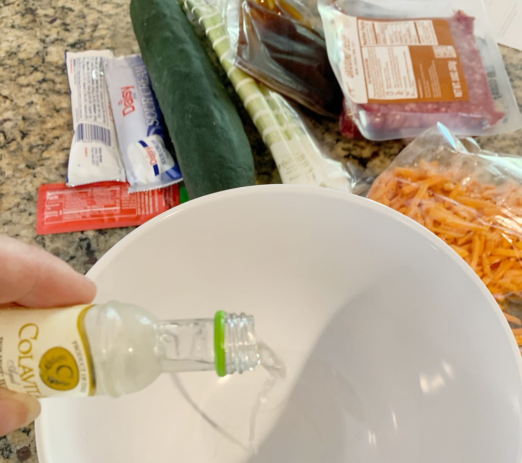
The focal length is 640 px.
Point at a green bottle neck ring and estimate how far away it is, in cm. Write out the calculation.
Location: (220, 343)
Edges: (220, 310), (220, 377)
Size in the image = 377 - 310 = 67 px
Actual size ≈ 2.2 cm
Depth = focal length · actual size / size in the image = 640 · 2.2 / 67 = 21.0 cm
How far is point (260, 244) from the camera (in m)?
0.268
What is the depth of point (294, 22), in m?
0.317
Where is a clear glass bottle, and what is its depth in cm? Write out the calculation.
Location: (164, 346)
Edges: (90, 348), (257, 343)
Size in the image = √((257 - 90)² + (348 - 343)²) = 167 px
Actual size ≈ 5.6 cm
Depth = focal length · actual size / size in the image = 640 · 5.6 / 167 = 21.5 cm
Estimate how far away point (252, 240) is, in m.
0.266
